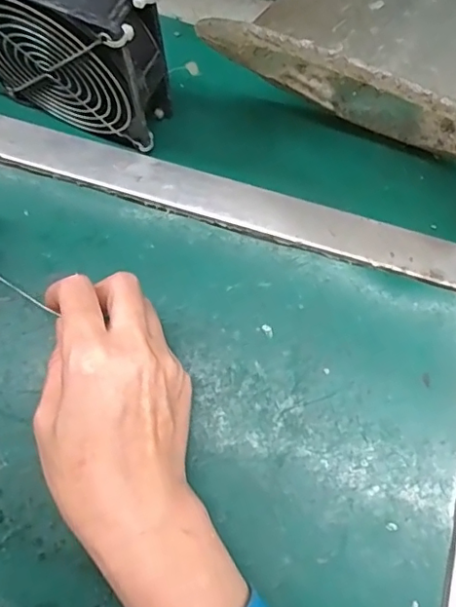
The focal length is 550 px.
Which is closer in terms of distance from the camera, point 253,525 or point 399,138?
point 253,525

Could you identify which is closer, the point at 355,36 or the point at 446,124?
the point at 355,36

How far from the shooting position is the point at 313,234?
14.18 inches

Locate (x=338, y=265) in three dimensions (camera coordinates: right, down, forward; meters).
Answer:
(0.072, -0.025, 0.356)

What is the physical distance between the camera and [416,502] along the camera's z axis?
1.064 feet

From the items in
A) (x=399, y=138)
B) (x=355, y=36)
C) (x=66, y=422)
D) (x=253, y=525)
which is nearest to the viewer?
(x=355, y=36)

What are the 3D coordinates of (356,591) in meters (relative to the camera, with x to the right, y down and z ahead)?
(0.068, 0.149, 0.315)

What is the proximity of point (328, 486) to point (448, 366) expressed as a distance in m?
0.101

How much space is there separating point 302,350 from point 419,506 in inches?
4.13

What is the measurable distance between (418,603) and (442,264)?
0.188 m

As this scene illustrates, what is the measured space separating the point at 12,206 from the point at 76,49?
0.421ft

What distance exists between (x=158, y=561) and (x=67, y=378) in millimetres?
87

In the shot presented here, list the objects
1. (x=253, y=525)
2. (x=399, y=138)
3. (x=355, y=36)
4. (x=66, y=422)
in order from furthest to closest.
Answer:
(x=399, y=138) > (x=253, y=525) > (x=66, y=422) > (x=355, y=36)

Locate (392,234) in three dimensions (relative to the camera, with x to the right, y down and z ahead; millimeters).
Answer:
(107, -46, 356)

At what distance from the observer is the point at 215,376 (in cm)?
34.2

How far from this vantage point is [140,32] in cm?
29.0

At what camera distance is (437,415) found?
335mm

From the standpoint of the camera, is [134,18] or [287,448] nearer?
[134,18]

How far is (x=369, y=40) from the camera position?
197 millimetres

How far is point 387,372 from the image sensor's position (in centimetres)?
34.4

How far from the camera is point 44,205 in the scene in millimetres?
370

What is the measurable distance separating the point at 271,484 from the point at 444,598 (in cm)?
10.4

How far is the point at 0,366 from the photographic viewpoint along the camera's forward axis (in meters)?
0.343
